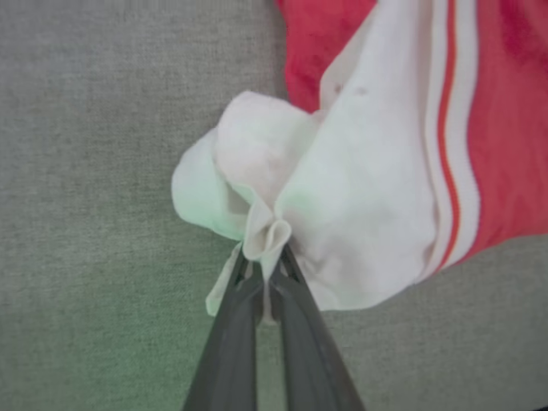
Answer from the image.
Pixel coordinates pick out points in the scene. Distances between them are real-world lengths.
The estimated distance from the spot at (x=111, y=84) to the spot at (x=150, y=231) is 5.7 centimeters.
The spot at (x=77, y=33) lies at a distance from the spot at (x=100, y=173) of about 5.8 centimeters.
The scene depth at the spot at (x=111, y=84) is 10.2 centimeters.
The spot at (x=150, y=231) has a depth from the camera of 10.1 centimeters.
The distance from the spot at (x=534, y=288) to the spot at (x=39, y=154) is 20.3 centimeters.
